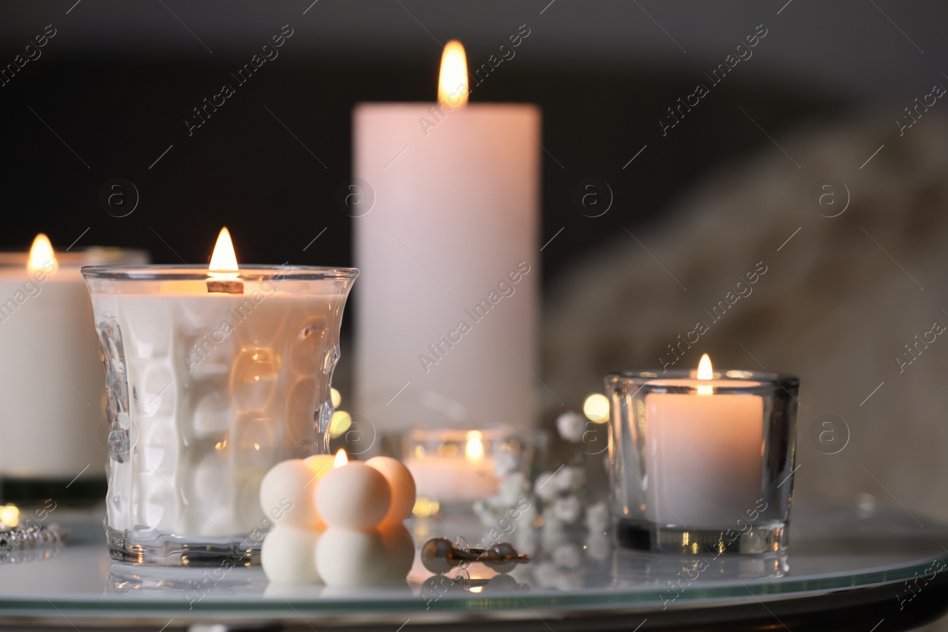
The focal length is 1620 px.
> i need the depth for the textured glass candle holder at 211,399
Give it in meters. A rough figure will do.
0.45 m
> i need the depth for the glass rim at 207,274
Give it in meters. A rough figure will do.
0.44 m
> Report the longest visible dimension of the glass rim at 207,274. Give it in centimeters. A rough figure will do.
8 cm
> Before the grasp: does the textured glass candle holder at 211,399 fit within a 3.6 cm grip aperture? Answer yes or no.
No
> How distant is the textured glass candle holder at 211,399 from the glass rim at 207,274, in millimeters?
35 mm
